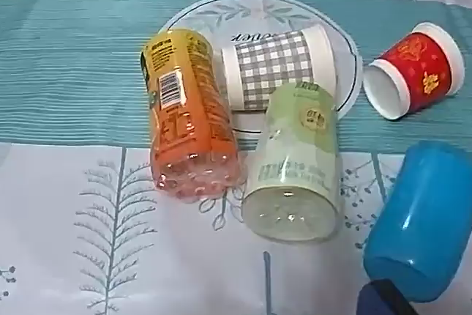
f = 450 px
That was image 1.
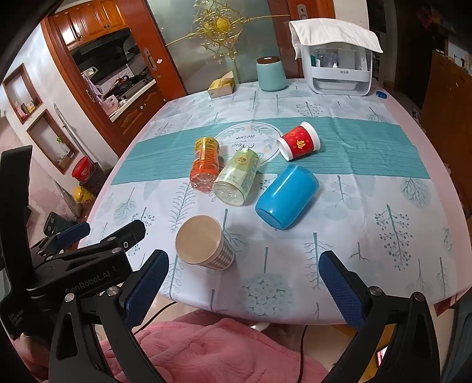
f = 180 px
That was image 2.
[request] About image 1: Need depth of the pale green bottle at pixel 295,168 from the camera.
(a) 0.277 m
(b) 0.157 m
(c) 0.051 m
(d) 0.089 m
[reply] (a)
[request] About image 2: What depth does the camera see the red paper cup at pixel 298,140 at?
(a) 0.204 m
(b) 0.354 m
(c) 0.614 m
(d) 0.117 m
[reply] (b)
